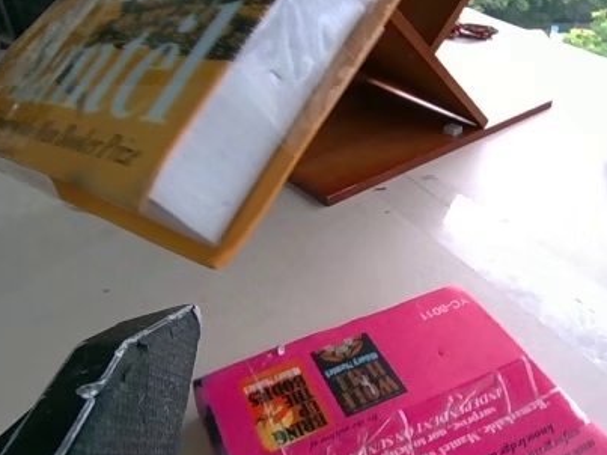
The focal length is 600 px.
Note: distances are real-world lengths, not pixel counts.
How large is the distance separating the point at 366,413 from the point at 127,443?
8.05 inches

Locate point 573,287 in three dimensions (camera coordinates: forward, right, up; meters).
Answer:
(0.358, 0.169, -0.038)

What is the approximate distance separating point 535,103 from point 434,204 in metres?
0.206

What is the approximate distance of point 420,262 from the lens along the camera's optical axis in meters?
0.390

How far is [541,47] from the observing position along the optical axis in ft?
2.425

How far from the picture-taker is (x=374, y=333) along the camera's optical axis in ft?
0.993

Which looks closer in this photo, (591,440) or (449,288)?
(591,440)

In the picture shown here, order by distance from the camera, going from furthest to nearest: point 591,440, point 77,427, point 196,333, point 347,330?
point 347,330, point 591,440, point 196,333, point 77,427

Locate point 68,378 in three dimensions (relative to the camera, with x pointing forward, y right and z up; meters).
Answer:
(0.074, -0.028, -0.018)

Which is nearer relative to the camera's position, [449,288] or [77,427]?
[77,427]

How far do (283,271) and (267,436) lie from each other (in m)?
0.146

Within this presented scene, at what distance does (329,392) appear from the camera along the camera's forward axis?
276mm

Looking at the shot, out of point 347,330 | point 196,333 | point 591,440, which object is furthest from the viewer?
point 347,330

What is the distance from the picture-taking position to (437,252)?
398 millimetres

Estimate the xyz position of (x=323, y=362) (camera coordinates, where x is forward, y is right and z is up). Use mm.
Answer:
(291, 10, -67)

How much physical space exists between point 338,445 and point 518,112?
16.24 inches

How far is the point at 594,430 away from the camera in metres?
0.243

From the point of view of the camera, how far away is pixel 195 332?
10.3 centimetres

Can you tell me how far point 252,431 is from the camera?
263mm

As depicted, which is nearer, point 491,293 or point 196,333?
point 196,333

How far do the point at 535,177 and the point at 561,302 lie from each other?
155 millimetres

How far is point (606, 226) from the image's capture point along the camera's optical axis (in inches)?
16.07

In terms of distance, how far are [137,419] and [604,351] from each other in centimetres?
30.4
